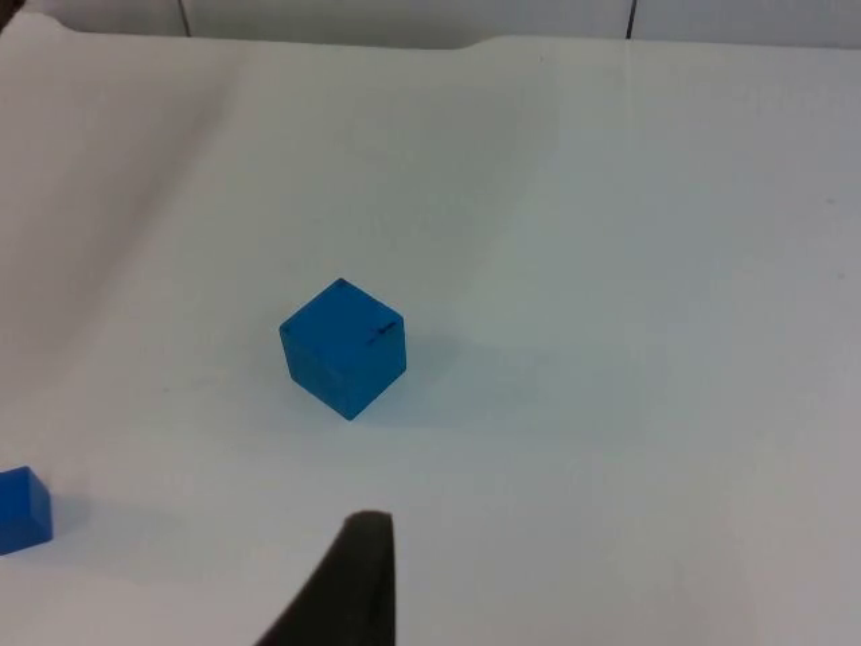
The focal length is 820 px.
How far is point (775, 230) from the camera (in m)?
0.56
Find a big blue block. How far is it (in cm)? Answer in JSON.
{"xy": [342, 349], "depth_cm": 43.7}
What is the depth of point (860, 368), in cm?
48.6
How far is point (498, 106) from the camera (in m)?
0.66
